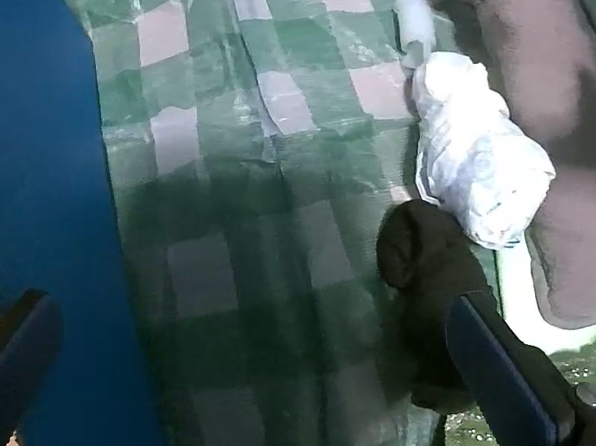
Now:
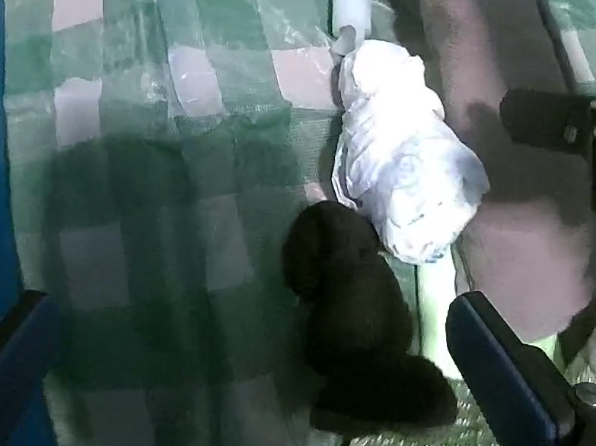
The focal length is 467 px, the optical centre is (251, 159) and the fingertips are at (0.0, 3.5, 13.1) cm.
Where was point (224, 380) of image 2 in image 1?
[328, 371]
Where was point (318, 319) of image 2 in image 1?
[413, 308]
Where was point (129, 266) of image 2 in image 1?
[234, 272]
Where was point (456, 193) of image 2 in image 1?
[527, 181]
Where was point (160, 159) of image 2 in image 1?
[257, 174]
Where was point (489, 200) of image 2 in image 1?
[557, 186]
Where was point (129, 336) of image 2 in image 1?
[237, 336]
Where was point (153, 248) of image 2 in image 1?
[255, 255]
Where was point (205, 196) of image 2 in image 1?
[301, 204]
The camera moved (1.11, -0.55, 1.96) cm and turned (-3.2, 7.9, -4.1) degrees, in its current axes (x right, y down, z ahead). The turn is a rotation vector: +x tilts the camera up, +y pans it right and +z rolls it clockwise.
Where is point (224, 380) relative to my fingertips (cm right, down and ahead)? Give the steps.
Same point in image 1: (328, 371)
Lens distortion: significant, but it mostly cancels in the depth
Without the rotation = (328, 371) rotated by (3.2, -7.9, 4.1) degrees = (248, 341)
Shift in y = 341 − 380 = -39 px
Pixels from centre = 341 − 159 = 182 px
Depth = (focal length × move down − pixels from centre × move ahead) / shift = (467 × (-0.55) − 182 × 1.96) / (-39) = (-256.85 − 356.72) / (-39) = -613.57 / (-39) = 15.7 cm
Right of the camera ≈ -1.0 cm
Down from the camera ≈ 8.1 cm
Offset = (right, down, depth) − fingertips = (-1.0, 8.1, 15.7) − (0.0, 3.5, 13.1) = (-1.0, 4.6, 2.6) cm
Between the fingers? no
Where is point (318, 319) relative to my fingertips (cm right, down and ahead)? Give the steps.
Same point in image 1: (413, 308)
Lens distortion: too large to triangulate
Depth by eye ≈ 15.3 cm
Right of the camera ≈ 2.3 cm
Down from the camera ≈ 5.5 cm
Offset = (right, down, depth) − fingertips = (2.3, 5.5, 15.3) − (0.0, 3.5, 13.1) = (2.3, 2.0, 2.2) cm
Between the fingers? no
